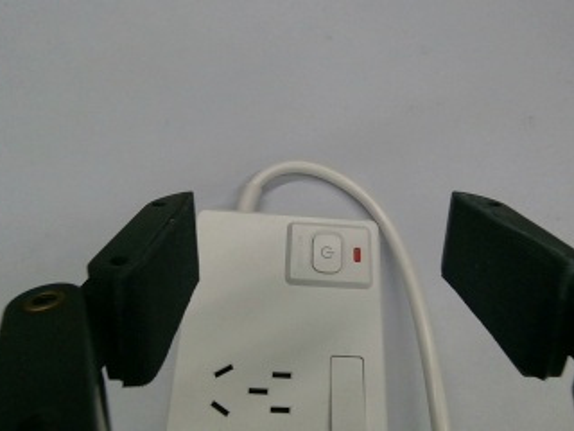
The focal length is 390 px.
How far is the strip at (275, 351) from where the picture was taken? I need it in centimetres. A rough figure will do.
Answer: About 16 centimetres.
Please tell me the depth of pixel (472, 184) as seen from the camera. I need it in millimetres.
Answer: Roughly 226 millimetres from the viewpoint.
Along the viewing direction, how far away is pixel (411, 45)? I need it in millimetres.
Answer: Pixel (411, 45) sits about 266 millimetres away.
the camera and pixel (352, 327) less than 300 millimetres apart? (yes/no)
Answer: Yes
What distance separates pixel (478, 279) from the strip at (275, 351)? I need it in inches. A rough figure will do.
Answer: My estimate is 4 inches.
